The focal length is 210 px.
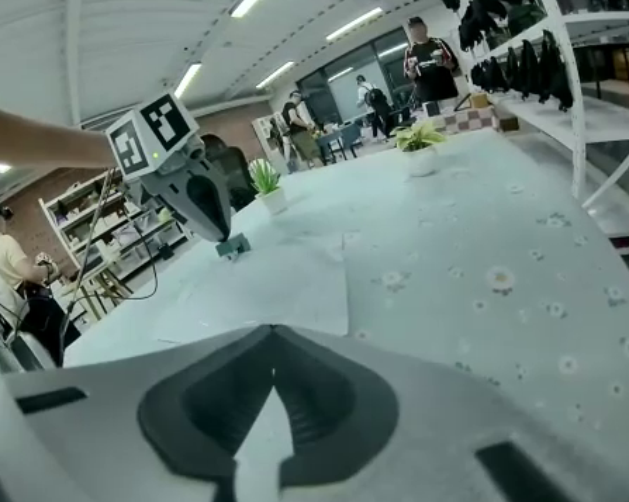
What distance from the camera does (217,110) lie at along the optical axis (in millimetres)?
4044

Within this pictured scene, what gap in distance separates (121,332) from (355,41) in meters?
6.316

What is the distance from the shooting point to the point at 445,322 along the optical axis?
12.4cm

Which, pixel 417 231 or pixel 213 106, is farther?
pixel 213 106

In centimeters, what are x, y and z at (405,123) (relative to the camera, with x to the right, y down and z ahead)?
(154.4, -198.3, 298.0)

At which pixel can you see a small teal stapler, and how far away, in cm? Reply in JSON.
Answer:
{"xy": [230, 246], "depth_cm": 26.9}

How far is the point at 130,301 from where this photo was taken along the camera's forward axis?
31.2cm

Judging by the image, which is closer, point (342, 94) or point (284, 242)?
point (284, 242)

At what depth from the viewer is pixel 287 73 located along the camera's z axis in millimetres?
4380

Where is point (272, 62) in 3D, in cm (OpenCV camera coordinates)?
(-83.5, -451.1, 383.1)

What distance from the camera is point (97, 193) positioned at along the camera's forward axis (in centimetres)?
244.2

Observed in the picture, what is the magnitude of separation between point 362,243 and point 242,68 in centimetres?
548.3

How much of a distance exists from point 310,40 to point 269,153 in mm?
2924

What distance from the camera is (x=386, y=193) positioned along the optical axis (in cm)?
31.6

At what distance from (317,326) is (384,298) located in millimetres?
54

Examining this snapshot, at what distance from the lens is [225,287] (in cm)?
25.0

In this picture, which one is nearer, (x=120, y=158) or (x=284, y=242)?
(x=120, y=158)

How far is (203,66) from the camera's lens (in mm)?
2703
